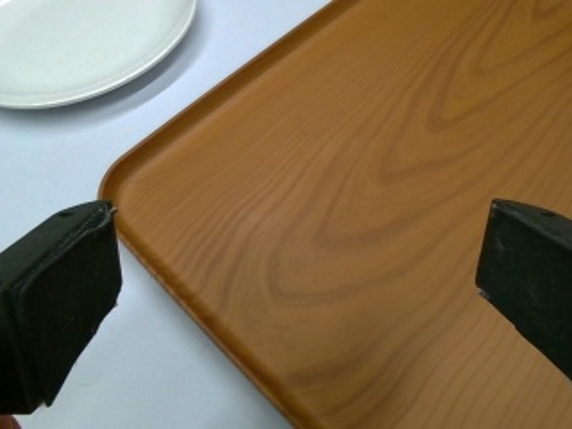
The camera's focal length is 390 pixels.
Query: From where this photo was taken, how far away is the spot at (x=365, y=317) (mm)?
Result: Approximately 188 mm.
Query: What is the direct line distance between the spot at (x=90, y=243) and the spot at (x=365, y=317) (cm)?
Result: Approximately 14 cm.
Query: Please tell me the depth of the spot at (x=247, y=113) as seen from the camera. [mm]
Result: Approximately 258 mm.
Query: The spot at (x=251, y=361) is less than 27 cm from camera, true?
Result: Yes.
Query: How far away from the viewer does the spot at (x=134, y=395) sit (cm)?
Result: Approximately 18 cm.
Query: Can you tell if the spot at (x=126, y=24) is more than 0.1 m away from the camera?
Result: Yes.
